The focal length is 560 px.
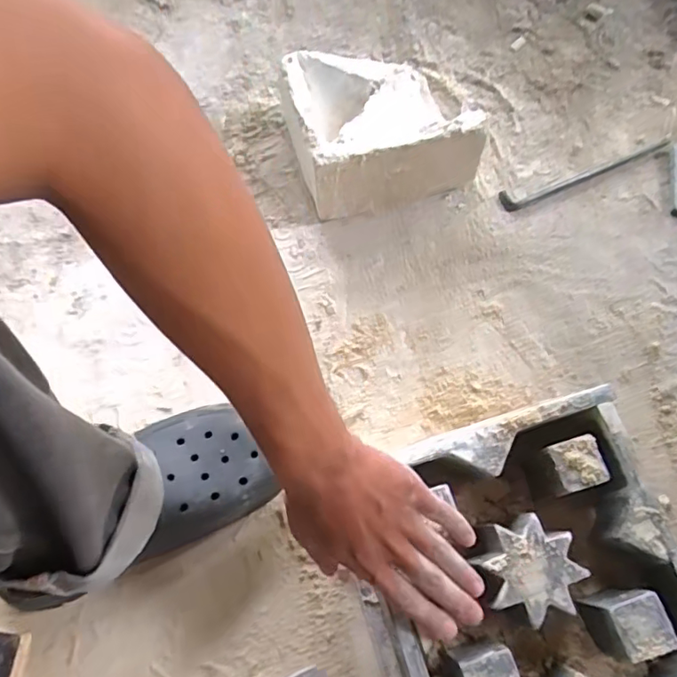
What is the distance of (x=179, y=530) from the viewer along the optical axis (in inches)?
19.15

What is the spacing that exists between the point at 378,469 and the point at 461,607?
0.126 meters

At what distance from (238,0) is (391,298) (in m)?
0.524

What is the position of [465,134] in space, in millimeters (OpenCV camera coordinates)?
(137, -220, 601)

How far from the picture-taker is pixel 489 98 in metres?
0.741

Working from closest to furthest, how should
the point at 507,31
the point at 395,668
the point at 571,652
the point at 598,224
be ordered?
1. the point at 571,652
2. the point at 395,668
3. the point at 598,224
4. the point at 507,31

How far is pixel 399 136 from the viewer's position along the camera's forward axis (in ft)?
1.943

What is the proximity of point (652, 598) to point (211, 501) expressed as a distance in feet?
1.161

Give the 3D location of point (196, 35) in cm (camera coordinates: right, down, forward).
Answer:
(-19.7, -42.1, 77.5)

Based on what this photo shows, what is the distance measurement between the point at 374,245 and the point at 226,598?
1.326 ft

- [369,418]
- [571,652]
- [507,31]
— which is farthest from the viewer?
[507,31]

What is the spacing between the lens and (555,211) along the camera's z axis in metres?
0.670

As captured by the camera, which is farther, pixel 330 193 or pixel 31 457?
pixel 330 193

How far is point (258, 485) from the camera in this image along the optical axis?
0.497 metres

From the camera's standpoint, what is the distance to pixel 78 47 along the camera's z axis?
0.570 feet

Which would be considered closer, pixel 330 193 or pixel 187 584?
pixel 187 584

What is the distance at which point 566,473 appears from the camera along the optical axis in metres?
0.439

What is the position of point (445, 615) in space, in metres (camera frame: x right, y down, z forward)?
(0.076, 0.197, 0.396)

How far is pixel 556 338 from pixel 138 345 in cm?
46.2

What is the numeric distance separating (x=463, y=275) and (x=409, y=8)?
43.6 cm

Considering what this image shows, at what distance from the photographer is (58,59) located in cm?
16.9

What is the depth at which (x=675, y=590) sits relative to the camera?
43.3cm

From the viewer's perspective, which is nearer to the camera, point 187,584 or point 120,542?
point 120,542
